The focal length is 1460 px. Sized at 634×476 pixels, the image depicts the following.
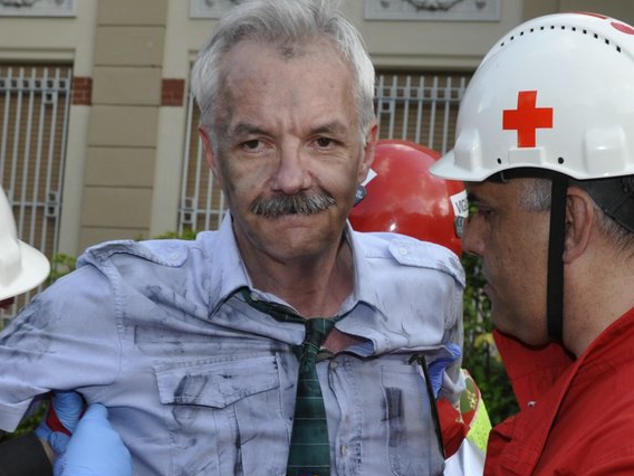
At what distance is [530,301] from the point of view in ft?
6.79

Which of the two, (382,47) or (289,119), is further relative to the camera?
(382,47)

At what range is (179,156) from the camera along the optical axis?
14.1 m

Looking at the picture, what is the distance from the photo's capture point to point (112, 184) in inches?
561

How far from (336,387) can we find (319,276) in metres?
0.20

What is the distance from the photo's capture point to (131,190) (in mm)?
14192

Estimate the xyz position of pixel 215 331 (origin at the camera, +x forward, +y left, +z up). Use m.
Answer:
(2.48, 0.17, -0.16)

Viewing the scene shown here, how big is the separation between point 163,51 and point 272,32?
1196cm

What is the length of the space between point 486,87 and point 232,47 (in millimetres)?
555

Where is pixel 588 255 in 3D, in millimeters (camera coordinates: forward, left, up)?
(2049, -381, -25)

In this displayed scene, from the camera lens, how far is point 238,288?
2.47 m

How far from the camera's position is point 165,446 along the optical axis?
7.87ft

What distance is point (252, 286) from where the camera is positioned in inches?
99.6

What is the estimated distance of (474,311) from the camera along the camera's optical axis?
8.93m

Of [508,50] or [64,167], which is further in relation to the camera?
[64,167]

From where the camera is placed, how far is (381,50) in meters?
13.6

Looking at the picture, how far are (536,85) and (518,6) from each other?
1154 cm

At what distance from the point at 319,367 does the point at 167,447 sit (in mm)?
303

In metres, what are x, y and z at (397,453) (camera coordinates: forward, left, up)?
(2.53, -0.14, -0.37)

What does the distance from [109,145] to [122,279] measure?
11984mm

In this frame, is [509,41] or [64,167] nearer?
[509,41]
